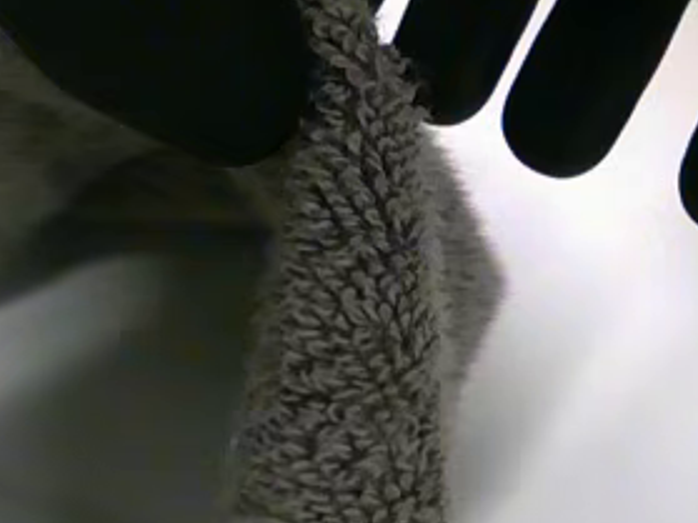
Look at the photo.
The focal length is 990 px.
In this photo, of point column 681, row 479 and point column 651, row 231, the more distant one is point column 651, row 231.
Going straight from point column 564, row 238 to point column 606, row 326 covers 3.4 centimetres.
Of the two, point column 656, row 481 and point column 691, row 381, the one nearest the camera is point column 656, row 481.
The depth of point column 564, row 238 is 29.9 centimetres.
Relative to the camera, point column 576, row 371 sits at a depth of 25.7 centimetres.
The Euclidean distance from point column 656, row 481 to point column 681, row 479 measures 1.0 centimetres.
The picture puts point column 606, row 326 at a depth of 27.8 centimetres.
